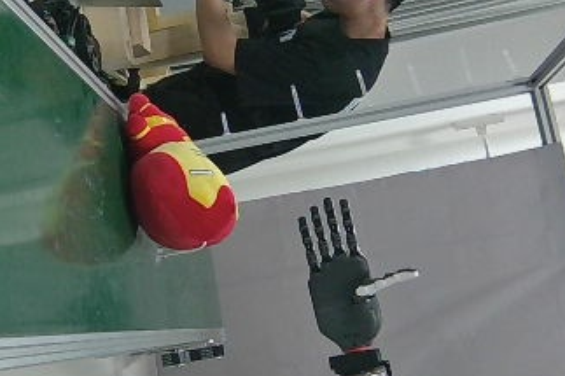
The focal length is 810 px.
Can you tell how far the plush is from the camera? Measure in cm. Answer in a sentence.
Answer: In this image, the depth of the plush is roughly 90.0 cm.
Ignore everything else; how wide is the plush? Measure in cm. Answer in a sentence.
Answer: The width of the plush is 10.0 cm.
The plush, length end to end? Measure in cm. Answer in a sentence.
Answer: Tip to tip, the plush measures about 15.7 cm.
